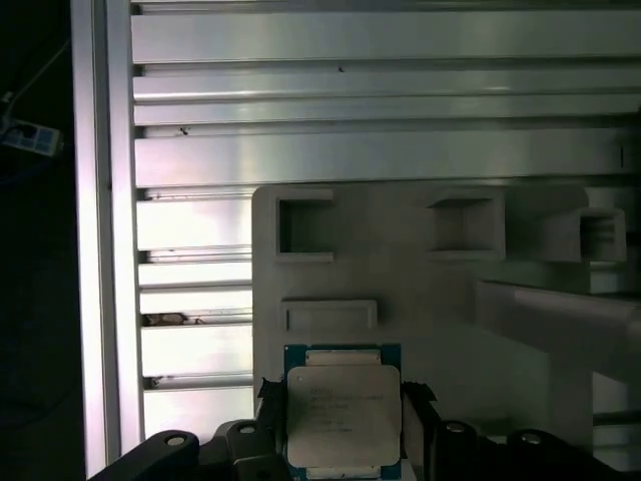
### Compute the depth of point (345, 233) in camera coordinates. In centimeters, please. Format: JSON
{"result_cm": 24.9}

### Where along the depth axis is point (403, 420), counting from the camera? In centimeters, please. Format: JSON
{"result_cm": 14.9}

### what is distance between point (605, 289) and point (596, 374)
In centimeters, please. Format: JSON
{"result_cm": 5.7}

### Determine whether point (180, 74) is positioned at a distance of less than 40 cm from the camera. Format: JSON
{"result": true}

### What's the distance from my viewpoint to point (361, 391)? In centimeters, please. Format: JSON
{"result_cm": 14.8}

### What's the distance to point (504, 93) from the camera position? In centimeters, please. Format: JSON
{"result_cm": 26.1}

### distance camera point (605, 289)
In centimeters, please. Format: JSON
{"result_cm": 26.2}

